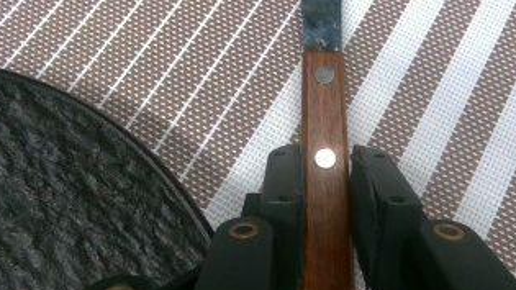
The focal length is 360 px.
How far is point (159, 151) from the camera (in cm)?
11.6
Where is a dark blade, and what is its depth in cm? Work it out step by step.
Pixel: (325, 23)
Edge pixels: (302, 11), (339, 11)
Apparent size = 339 − 302 = 37 px
Actual size ≈ 1.2 cm
Distance = focal length × actual size ÷ apparent size = 360 × 1.2 ÷ 37 = 11.7 cm
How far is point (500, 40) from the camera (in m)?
0.13
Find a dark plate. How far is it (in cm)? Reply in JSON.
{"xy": [74, 213], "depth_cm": 9.4}
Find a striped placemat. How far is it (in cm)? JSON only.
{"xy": [497, 66], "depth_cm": 12.4}
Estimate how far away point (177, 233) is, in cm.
8.7
